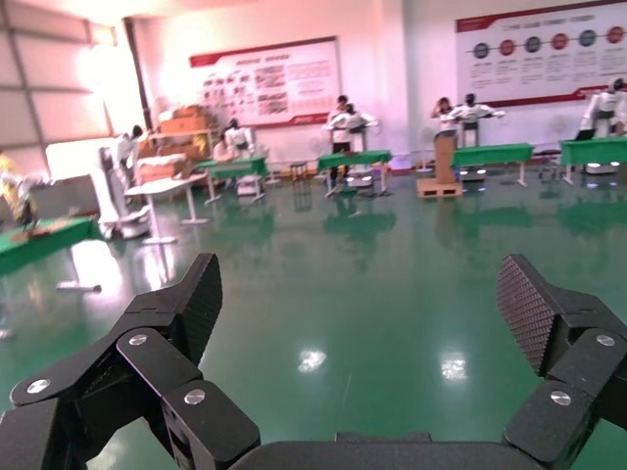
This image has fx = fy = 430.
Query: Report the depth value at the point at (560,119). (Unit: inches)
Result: About 201.4 in
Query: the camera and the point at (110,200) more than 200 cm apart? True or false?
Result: True
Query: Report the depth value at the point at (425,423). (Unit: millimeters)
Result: About 1650 mm
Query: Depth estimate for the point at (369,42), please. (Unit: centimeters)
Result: About 529.7 cm
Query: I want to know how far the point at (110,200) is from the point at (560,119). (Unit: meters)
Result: About 5.210 m
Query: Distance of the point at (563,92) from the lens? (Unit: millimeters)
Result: About 5021 mm
